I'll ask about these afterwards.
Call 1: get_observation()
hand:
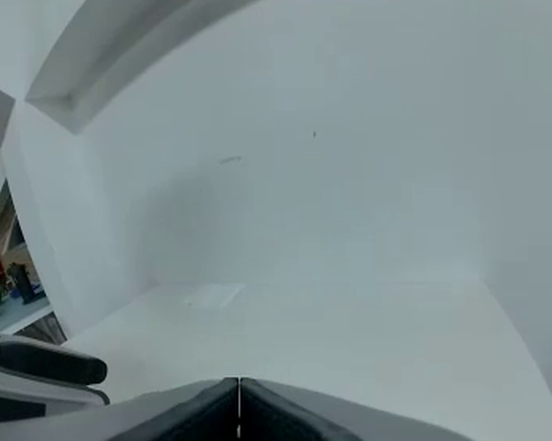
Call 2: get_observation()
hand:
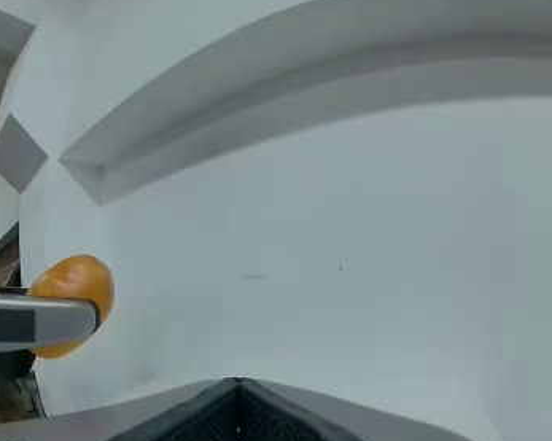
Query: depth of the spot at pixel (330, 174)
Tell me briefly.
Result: About 0.473 m.
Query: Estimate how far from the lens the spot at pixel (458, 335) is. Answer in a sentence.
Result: It's about 0.348 m away.
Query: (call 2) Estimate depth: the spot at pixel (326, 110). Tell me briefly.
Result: Around 0.492 m.
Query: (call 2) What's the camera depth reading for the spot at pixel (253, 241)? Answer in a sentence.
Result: The depth is 0.511 m.
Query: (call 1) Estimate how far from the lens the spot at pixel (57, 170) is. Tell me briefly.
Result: 0.620 m or so.
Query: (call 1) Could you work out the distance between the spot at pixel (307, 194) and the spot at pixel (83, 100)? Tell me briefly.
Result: approx 0.800 m
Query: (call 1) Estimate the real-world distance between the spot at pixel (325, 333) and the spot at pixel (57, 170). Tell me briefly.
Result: Straight line: 0.916 m.
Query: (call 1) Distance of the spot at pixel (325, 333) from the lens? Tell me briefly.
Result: Estimated at 0.328 m.
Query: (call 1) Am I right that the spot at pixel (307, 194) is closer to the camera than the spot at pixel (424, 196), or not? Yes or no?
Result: No.
